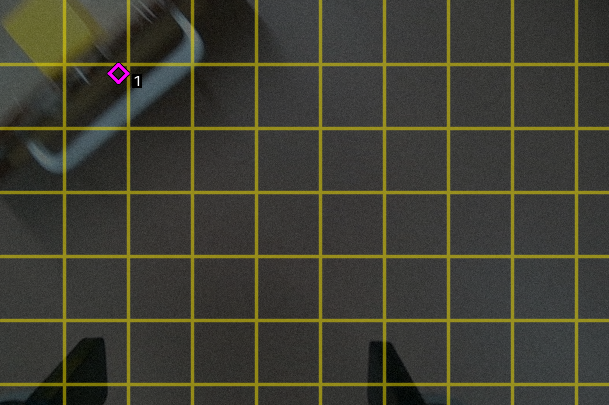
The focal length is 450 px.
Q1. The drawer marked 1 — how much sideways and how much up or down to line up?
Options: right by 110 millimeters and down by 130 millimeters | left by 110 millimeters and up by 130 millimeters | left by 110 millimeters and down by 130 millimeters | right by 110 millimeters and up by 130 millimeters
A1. left by 110 millimeters and up by 130 millimeters

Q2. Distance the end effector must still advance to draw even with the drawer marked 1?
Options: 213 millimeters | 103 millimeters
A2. 213 millimeters

